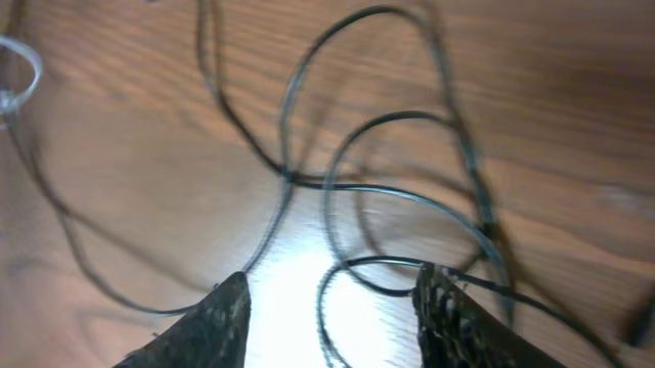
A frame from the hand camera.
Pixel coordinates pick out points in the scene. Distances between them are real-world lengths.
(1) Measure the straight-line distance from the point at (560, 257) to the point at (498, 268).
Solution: approx. 3.5 centimetres
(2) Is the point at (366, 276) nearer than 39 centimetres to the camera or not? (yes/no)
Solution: yes
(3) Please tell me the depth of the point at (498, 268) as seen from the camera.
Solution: approx. 21.0 centimetres
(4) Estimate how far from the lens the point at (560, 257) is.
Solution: approx. 19.9 centimetres
